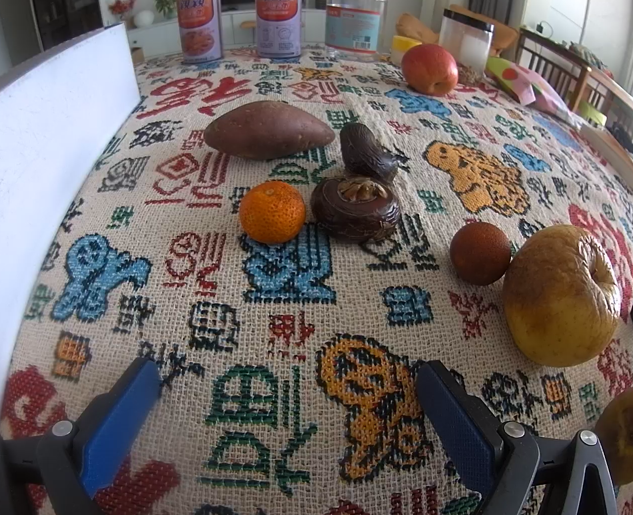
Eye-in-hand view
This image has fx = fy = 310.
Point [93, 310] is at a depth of 11.7 centimetres.
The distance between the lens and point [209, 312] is 12.3 centimetres.
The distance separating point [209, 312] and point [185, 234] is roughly 5.0 centimetres.
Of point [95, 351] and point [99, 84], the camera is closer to point [95, 351].
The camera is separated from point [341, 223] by 14.3 centimetres.
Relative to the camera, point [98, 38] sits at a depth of 15.9 centimetres.
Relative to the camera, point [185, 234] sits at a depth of 15.1 centimetres.
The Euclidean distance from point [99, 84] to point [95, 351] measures 21.8 centimetres.
